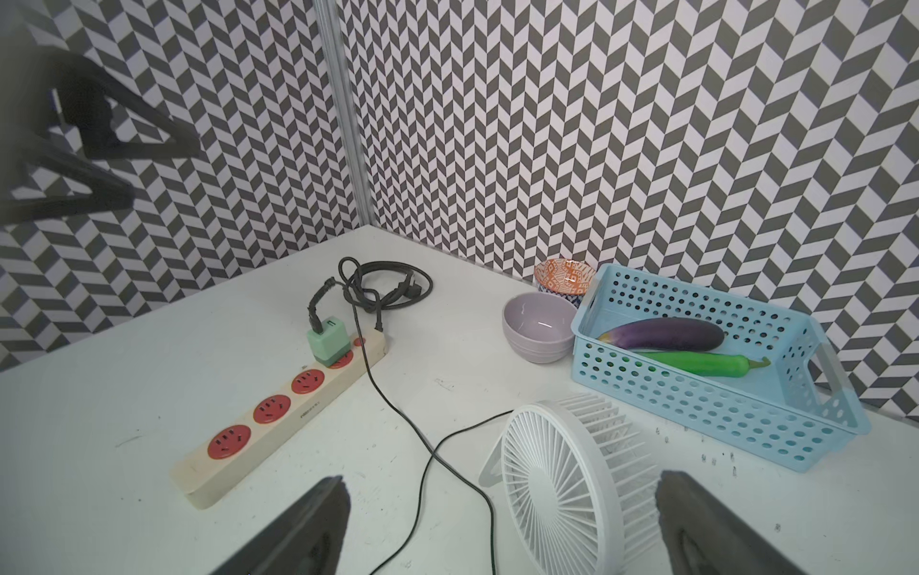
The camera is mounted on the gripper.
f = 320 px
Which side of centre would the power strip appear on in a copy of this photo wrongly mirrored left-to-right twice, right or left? left
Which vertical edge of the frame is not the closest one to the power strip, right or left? right
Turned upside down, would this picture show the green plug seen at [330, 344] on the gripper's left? no
